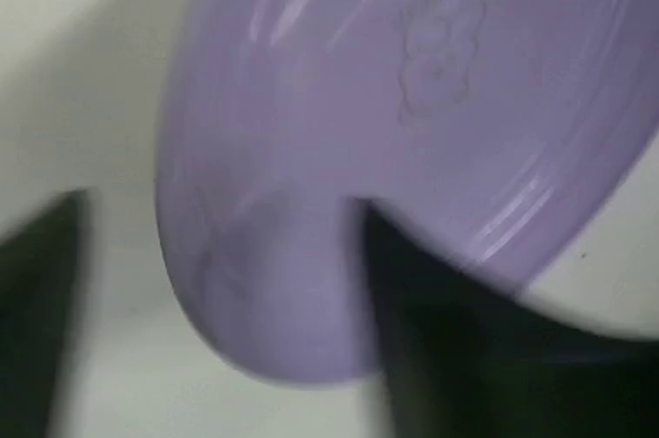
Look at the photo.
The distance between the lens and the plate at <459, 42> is 19.2 centimetres.
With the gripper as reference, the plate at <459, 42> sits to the right.
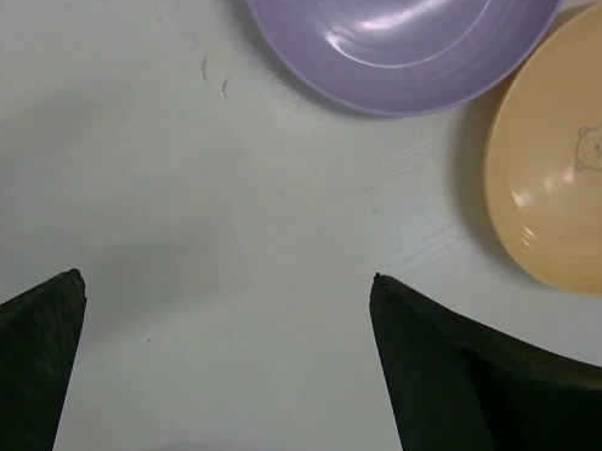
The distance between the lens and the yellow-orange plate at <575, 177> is 32.7 centimetres.
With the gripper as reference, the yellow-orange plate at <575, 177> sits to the right.
